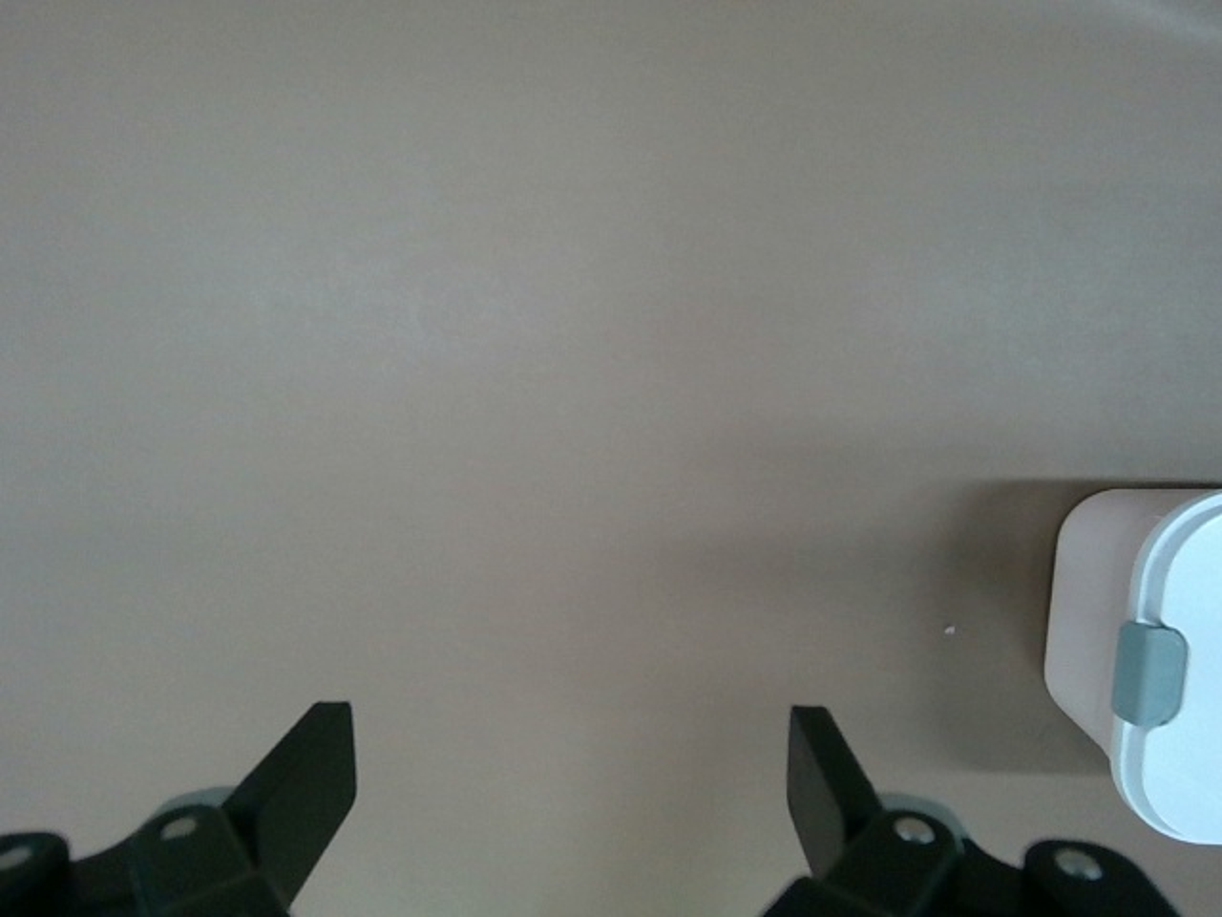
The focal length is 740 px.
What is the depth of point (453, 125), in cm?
57.3
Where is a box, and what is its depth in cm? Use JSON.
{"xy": [1167, 667], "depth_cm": 46.0}
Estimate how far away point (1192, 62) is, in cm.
56.2
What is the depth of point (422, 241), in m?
0.586
